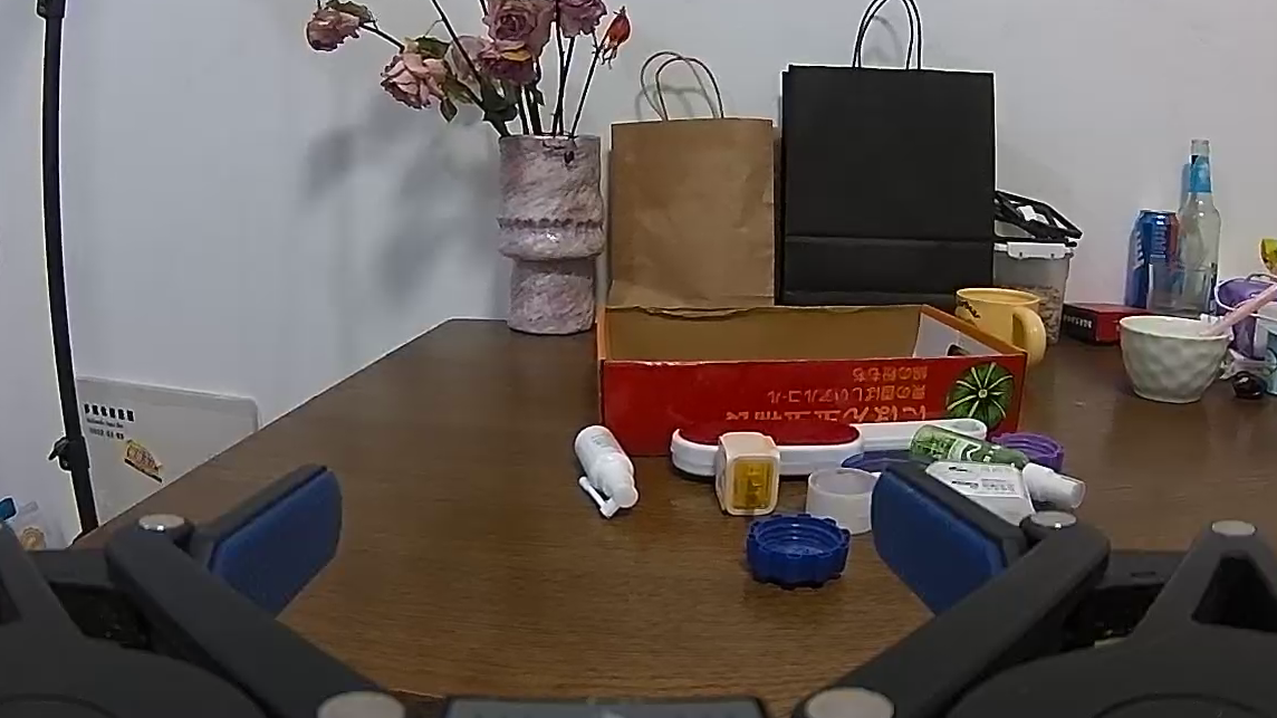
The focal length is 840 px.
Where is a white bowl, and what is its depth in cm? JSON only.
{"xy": [1173, 360], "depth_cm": 63.4}
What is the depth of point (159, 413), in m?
1.236
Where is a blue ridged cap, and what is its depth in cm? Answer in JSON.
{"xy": [795, 552], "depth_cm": 38.8}
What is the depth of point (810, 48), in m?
1.021
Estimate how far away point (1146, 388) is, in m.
0.665
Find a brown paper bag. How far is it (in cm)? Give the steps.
Pixel: (690, 189)
Edges: (608, 179), (773, 181)
Size in the image = √((773 − 608)² + (181 − 179)²) = 165 px
True size ≈ 20.6 cm
Depth = focal length × true size ÷ size in the image = 840 × 20.6 ÷ 165 = 104.9 cm
